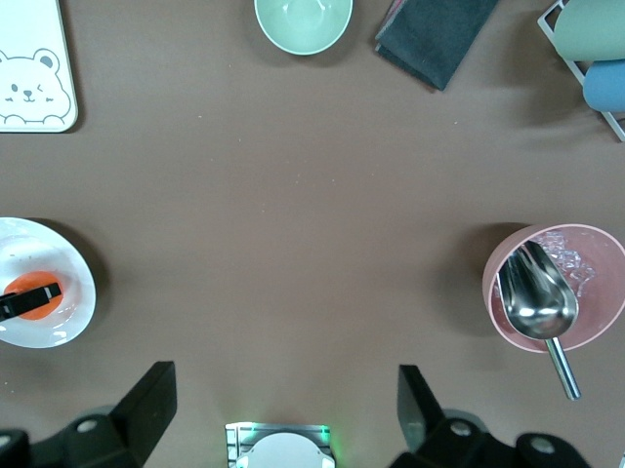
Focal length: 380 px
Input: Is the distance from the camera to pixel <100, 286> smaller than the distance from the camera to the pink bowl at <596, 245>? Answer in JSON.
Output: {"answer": false}
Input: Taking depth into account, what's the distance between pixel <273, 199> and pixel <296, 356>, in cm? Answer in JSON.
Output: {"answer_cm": 28.3}
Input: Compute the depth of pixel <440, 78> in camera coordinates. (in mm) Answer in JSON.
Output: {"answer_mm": 515}
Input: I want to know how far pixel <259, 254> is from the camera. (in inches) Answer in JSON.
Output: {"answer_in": 24.1}
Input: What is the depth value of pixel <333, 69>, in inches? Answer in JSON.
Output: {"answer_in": 20.9}
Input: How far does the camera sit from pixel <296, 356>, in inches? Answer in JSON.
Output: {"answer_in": 26.2}
